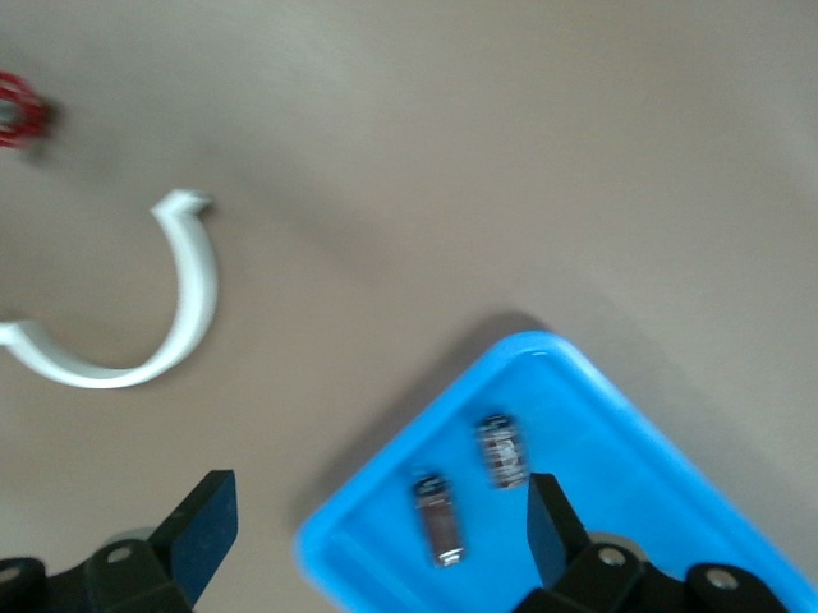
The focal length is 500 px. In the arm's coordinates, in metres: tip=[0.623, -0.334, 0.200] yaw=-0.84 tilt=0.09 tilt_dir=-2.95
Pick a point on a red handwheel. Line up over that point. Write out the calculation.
Red handwheel: at (23, 111)
Where the gripper would land: (412, 350)
Error right in the picture ≈ -0.260 m
Error up in the picture ≈ 0.173 m
Picture right, in the arm's axes = (cos(yaw), sin(yaw)) = (cos(-0.84), sin(-0.84)) = (0.667, -0.745)
Picture up, in the arm's axes = (-sin(yaw), cos(yaw)) = (0.745, 0.667)
Move = error right × picture right + error up × picture up = -0.260 × (0.667, -0.745) + 0.173 × (0.745, 0.667) = (-0.045, 0.309) m
Goal = tip + move = (0.623, -0.334) + (-0.045, 0.309) = (0.578, -0.025) m
Distance to move = √((-0.045)² + 0.309²) = 0.312 m
Already lined up (within 0.02 m)? 0.312 ≥ 0.02, so no
